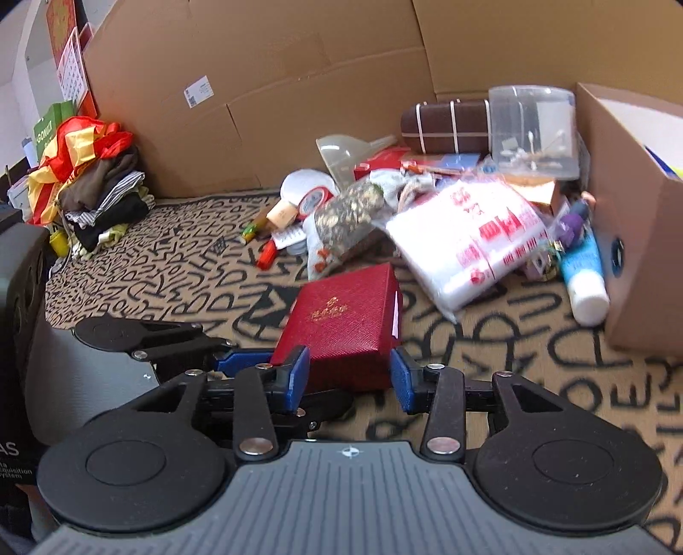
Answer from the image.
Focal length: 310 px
Which is closest to the camera between the surface at (175,145) and the red box located at (344,322)? Tell me briefly. Answer: The red box located at (344,322) is nearer.
Tell me the distance from the camera to the surface at (547,56). Tell me briefly. Answer: That's 239 mm.
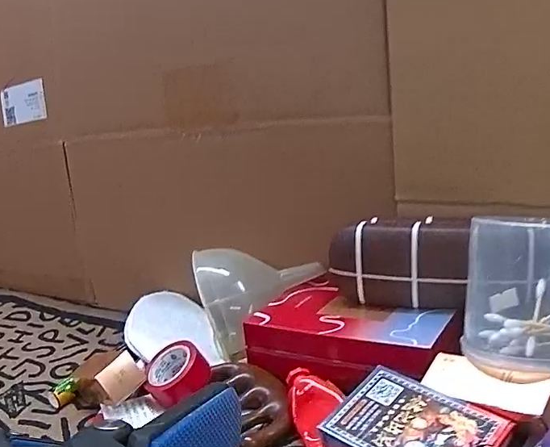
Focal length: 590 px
Which is closest to the camera between the surface at (35,283) and the cardboard wall located at (503,3)? Tell me briefly. Answer: The cardboard wall located at (503,3) is nearer.
Tell me the distance from the camera to the card pack located at (418,434). Tell me briefly. Answer: That's 301 mm.
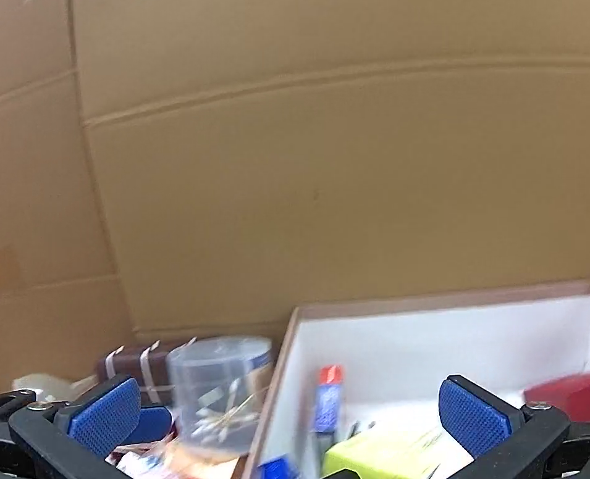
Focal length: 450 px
Which is closest to the camera between the yellow-green box located at (385,461) and the red box located at (579,393)? Tell me briefly. Answer: The yellow-green box is nearer.
Tell me the distance from the camera to the tall cardboard wall located at (341,146). Tell me briefly. Answer: That's 385 mm.
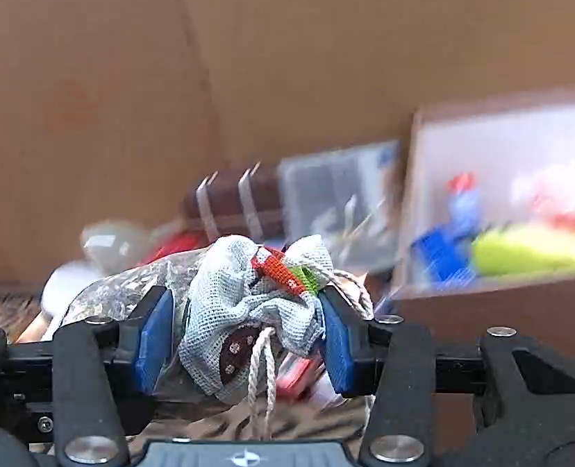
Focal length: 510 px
Which is closest to the camera between the surface at (446,99) and the surface at (225,173)? Tell me briefly. Answer: The surface at (446,99) is nearer.
Tell me the distance from the camera to the surface at (503,45). Tell me briefly. Answer: That's 372 mm.
